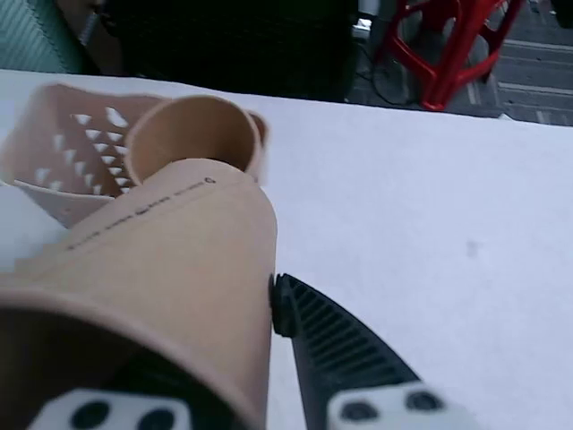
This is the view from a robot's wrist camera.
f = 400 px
### From where the camera is, is the spot at pixel (297, 224) the more distant one compared to the spot at pixel (487, 88)? (yes/no)
No

